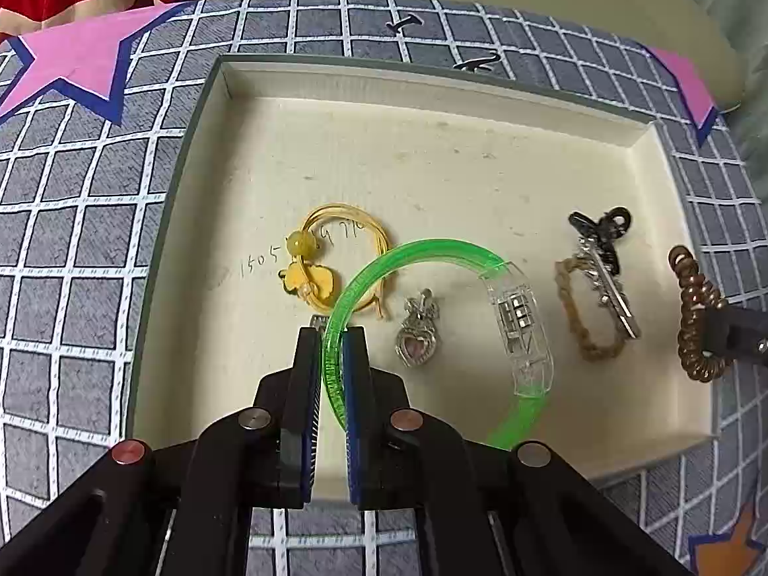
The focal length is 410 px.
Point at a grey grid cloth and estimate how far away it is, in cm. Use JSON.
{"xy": [32, 246], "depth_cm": 19.2}
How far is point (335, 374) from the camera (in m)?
0.122
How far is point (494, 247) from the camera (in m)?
0.199
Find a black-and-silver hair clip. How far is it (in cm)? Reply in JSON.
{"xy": [602, 246], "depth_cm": 18.5}
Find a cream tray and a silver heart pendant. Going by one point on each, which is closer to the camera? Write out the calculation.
Cream tray: pixel (461, 80), depth ~ 21.1 cm
Silver heart pendant: pixel (418, 335), depth ~ 17.5 cm
Compare the depths: 17.5 < 21.1
Closer: silver heart pendant
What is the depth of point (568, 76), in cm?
26.5
